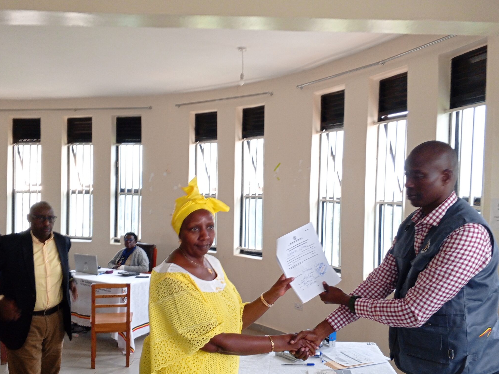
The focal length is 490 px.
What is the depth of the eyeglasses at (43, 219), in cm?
323.0
